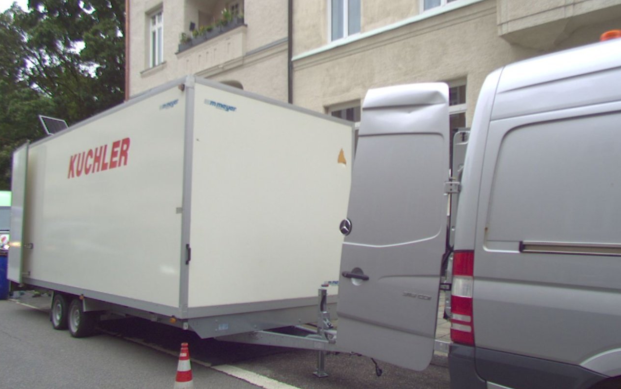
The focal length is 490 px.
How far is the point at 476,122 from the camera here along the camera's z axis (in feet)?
10.4

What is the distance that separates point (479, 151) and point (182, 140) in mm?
2826

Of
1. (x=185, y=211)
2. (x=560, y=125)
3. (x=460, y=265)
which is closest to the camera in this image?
(x=560, y=125)

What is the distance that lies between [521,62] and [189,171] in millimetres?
2987

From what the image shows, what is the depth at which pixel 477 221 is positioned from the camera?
3023 millimetres

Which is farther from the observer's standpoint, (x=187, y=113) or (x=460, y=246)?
(x=187, y=113)

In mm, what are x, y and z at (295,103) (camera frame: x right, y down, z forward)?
(-172, -1008, 5637)

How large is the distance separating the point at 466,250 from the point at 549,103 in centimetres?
97

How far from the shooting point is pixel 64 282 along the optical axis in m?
6.78

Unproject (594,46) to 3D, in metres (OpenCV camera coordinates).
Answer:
(1.59, -0.81, 2.75)

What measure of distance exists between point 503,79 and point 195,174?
9.42ft

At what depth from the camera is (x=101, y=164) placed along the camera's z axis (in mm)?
6090

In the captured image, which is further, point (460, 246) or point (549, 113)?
point (460, 246)

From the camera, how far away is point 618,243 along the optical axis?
8.15ft

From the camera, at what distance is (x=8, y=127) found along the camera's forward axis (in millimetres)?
29430

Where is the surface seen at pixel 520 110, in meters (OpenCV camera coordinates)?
(1.27, -0.49, 2.95)

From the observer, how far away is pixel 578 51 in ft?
9.20

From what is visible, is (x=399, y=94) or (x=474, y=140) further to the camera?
(x=399, y=94)

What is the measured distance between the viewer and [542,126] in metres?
2.89

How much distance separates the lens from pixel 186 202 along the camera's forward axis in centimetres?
464

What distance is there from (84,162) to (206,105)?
2.62 metres

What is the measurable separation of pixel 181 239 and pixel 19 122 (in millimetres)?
27022

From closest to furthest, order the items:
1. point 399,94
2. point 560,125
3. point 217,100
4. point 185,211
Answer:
point 560,125 → point 399,94 → point 185,211 → point 217,100
